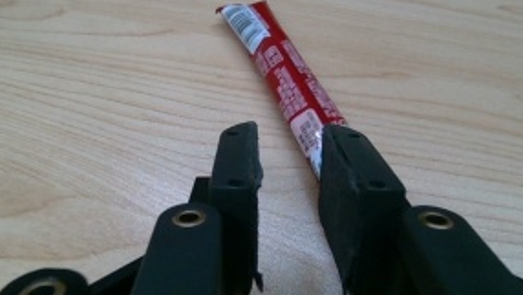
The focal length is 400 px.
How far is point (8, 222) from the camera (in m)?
0.140
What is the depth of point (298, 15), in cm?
20.4
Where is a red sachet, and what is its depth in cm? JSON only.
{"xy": [278, 70], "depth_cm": 16.3}
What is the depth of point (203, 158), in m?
0.153
